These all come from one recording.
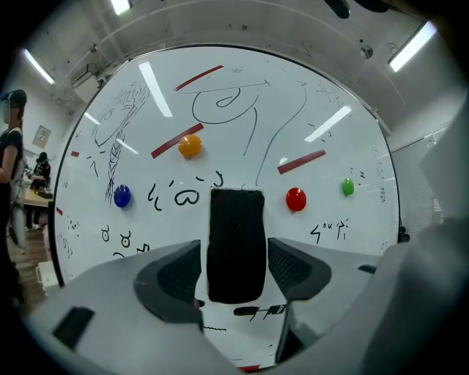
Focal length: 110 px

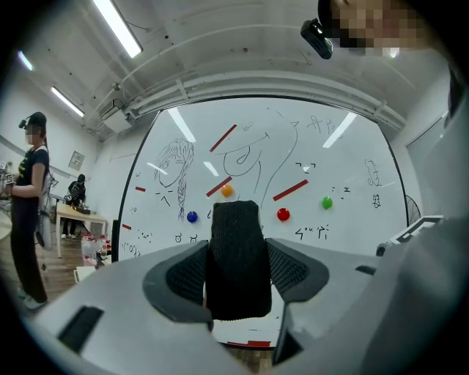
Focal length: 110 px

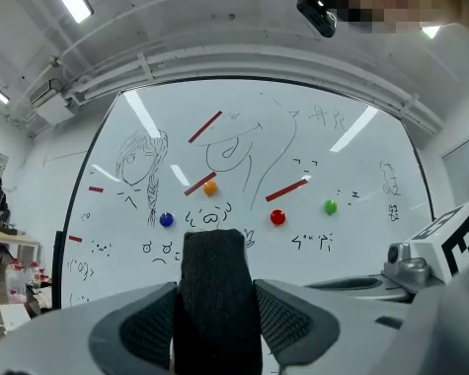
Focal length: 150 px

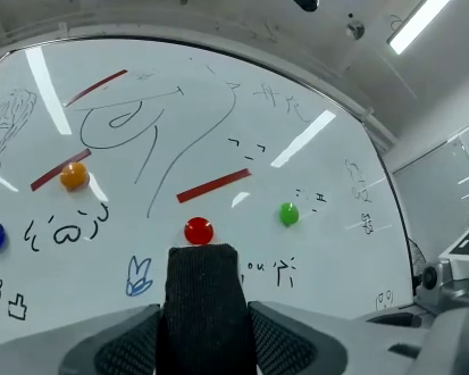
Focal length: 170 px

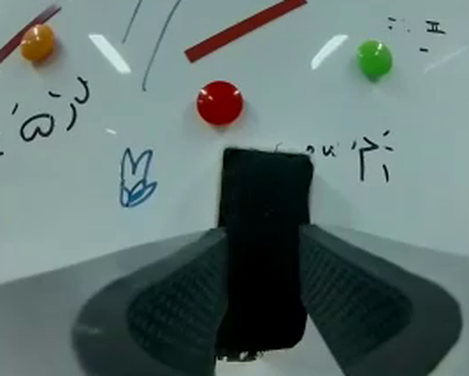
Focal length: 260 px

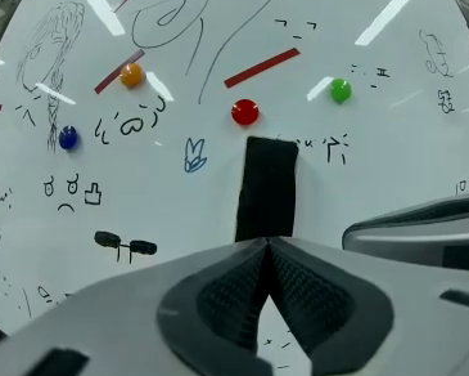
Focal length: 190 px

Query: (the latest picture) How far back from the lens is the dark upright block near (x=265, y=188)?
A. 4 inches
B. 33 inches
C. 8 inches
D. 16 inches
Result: C.
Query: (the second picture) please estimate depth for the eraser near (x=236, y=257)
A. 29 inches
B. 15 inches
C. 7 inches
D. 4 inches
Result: D.
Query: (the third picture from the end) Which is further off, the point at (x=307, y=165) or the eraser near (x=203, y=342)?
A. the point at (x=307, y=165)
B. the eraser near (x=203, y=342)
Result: A.
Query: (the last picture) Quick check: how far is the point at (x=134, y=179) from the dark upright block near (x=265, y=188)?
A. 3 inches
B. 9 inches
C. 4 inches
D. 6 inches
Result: D.
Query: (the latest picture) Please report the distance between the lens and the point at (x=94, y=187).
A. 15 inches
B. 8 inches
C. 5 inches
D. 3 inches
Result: B.
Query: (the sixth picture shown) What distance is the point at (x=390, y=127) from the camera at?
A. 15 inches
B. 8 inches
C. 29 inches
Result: B.
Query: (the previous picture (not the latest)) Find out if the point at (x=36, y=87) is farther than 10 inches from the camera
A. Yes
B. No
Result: B.
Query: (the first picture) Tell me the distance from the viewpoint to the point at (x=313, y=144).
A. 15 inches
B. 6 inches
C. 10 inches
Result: B.
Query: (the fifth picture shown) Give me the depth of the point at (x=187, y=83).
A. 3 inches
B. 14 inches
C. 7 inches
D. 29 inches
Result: C.
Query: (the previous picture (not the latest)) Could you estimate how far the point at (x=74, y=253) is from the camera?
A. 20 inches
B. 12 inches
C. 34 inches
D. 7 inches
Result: D.
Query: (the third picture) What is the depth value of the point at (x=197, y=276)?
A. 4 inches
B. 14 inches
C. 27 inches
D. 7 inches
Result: A.
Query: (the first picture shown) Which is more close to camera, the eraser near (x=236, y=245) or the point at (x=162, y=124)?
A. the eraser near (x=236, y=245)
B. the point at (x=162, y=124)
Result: A.
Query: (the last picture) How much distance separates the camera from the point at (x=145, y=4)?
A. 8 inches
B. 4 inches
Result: A.
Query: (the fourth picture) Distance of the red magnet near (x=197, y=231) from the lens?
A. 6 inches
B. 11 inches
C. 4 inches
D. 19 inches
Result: A.
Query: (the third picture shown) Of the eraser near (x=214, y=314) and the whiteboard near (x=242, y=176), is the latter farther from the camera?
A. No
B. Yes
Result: B.
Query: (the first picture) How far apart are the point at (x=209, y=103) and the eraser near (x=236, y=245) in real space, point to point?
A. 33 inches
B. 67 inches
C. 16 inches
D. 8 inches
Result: D.
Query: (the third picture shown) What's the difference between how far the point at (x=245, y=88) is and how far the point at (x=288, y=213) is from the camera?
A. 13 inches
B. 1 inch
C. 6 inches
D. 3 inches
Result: C.
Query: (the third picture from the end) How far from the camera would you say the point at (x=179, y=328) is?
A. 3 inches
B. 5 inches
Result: A.
